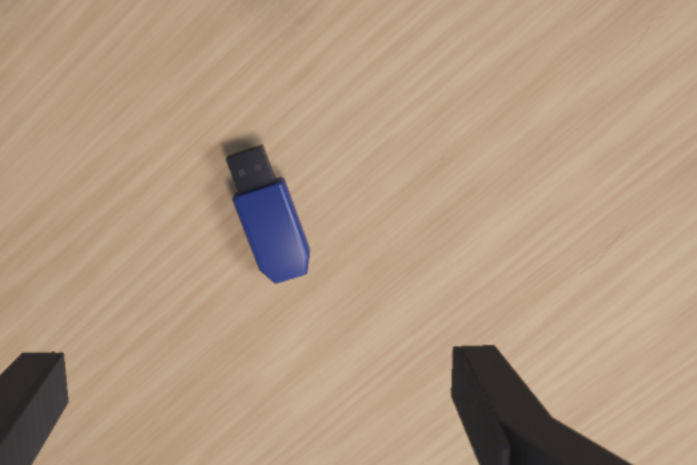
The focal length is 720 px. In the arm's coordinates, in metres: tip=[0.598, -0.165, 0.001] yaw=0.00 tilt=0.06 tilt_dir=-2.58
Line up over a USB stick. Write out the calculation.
USB stick: at (269, 217)
Going straight down, the gripper lands at: (291, 207)
Offset right in the image ≈ -0.006 m
Offset up in the image ≈ -0.003 m
Image right, in the arm's axes = (cos(yaw), sin(yaw)) = (cos(0.00), sin(0.00)) = (1.000, 0.000)
Image up, in the arm's axes = (-sin(yaw), cos(yaw)) = (0.000, 1.000)
Move = offset right · image right + offset up · image up = -0.006 · (1.000, 0.000) + (-0.003) · (0.000, 1.000) = (-0.006, -0.003) m
Goal = tip + move = (0.598, -0.165) + (-0.006, -0.003) = (0.592, -0.168) m
Length of the move = √((-0.006)² + (-0.003)²) = 0.007 m
Lined up before the move (within 0.02 m)? 0.007 < 0.02, so yes
